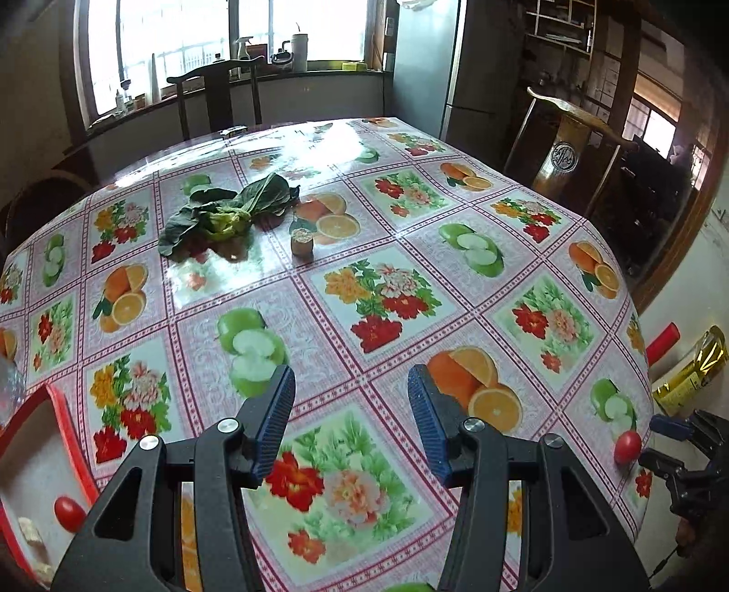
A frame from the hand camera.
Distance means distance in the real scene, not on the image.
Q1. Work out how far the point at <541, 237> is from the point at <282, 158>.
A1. 37.5 cm

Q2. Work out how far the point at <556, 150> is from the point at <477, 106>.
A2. 66.4 cm

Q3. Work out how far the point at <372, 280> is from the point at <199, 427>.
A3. 19.5 cm

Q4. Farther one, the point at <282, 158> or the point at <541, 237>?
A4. The point at <282, 158>

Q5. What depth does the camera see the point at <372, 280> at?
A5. 26.3 cm

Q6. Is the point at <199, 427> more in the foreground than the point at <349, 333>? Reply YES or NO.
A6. YES

